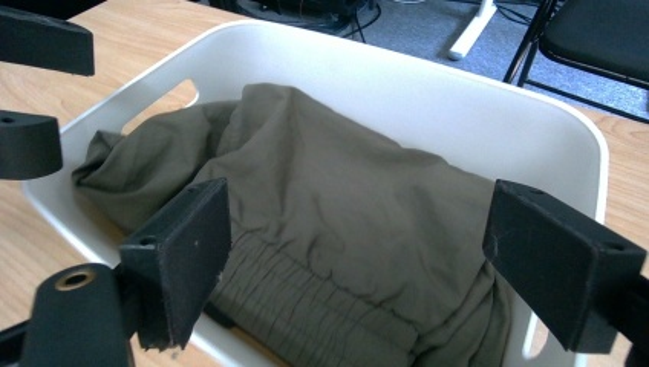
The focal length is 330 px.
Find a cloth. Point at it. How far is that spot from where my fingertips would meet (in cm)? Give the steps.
Where the fingertips would meet: at (350, 202), depth ≈ 11.2 cm
Cloth: at (362, 285), depth ≈ 18.9 cm
Ahead = object depth - fingertip depth = 18.9 - 11.2 = 7.7 cm
Right of the fingertips ≈ 1.3 cm
Down from the fingertips ≈ 5.1 cm
Distance = √(ahead² + right² + down²) = √(7.7² + 1.3² + 5.1²) = 9.3 cm
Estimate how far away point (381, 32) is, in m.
1.59
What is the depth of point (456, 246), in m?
0.18
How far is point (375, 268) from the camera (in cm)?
19.9
